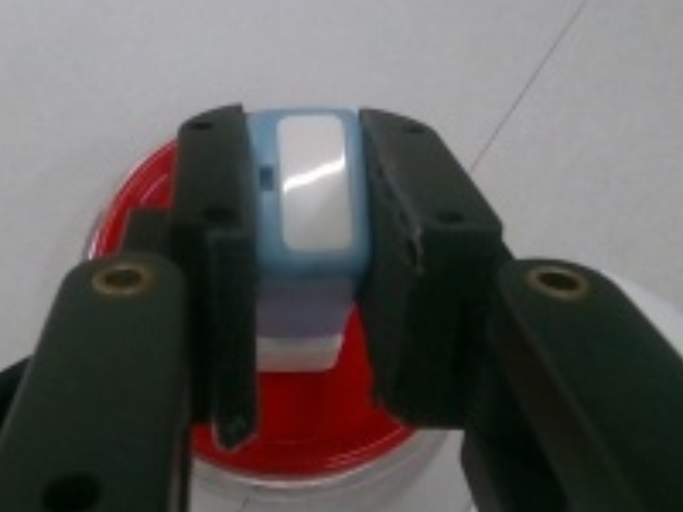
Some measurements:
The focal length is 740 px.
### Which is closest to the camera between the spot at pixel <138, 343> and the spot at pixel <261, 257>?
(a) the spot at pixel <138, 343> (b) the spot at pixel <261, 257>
(a)

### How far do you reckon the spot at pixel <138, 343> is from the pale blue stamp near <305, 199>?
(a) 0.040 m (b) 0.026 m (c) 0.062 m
(a)

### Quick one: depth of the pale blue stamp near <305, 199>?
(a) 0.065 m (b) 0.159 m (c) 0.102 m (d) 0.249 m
(c)

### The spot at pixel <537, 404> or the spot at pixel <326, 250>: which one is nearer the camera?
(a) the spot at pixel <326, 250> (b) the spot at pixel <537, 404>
(b)

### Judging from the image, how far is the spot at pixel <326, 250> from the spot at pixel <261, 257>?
0.009 m

